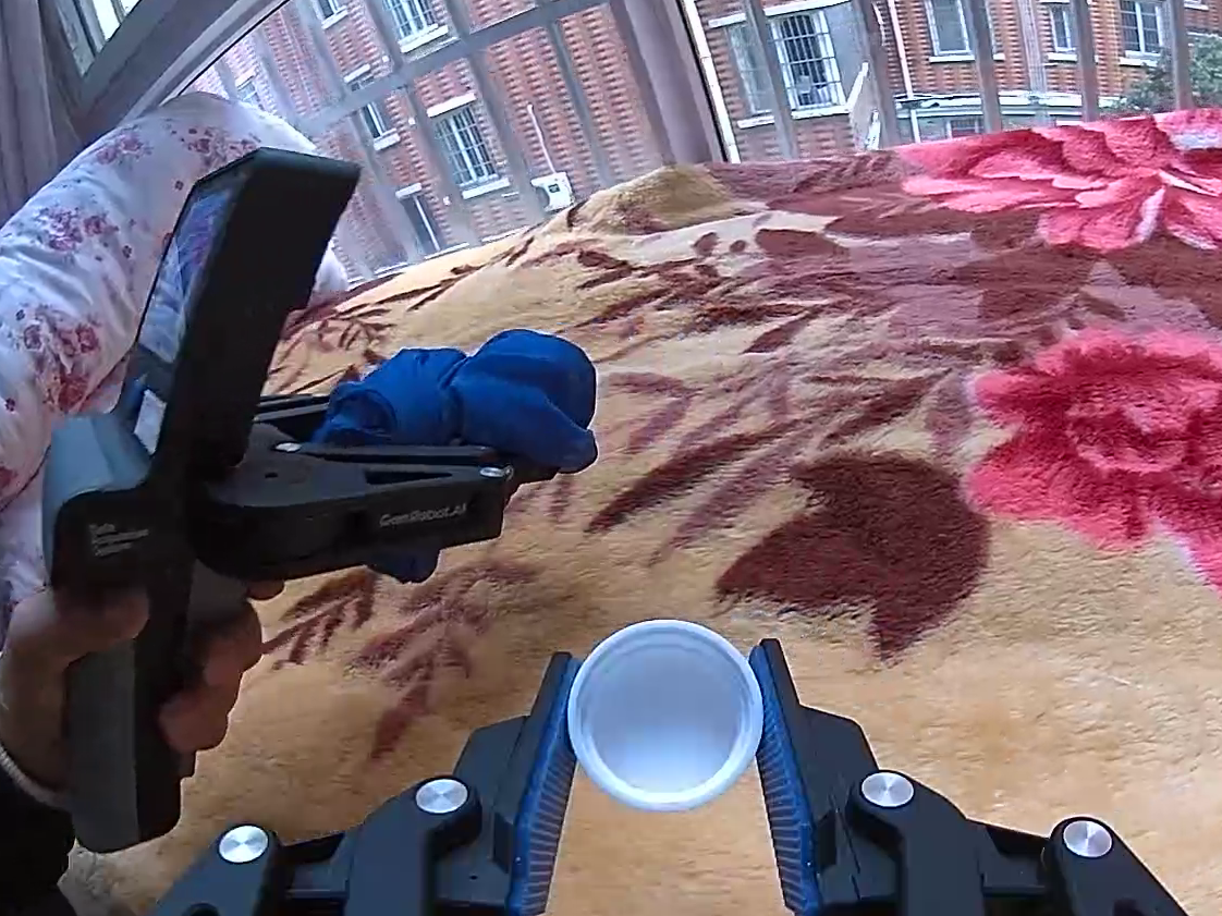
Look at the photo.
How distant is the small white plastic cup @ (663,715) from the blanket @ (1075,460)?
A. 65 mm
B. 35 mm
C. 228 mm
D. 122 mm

C

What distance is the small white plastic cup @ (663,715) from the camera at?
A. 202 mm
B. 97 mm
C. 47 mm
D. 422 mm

B

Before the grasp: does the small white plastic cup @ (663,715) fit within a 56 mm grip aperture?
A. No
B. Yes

B

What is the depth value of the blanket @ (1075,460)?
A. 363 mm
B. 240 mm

B

